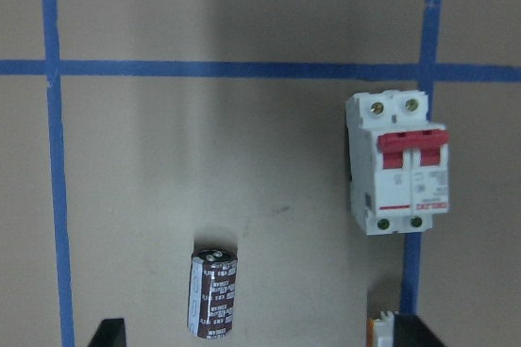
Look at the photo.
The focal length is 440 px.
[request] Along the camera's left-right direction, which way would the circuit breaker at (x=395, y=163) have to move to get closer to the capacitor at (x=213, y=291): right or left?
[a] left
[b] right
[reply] a
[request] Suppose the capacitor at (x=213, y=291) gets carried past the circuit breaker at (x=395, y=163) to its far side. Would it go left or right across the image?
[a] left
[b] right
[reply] b
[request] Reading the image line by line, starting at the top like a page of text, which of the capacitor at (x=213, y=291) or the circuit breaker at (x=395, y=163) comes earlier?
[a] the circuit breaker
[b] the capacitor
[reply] a
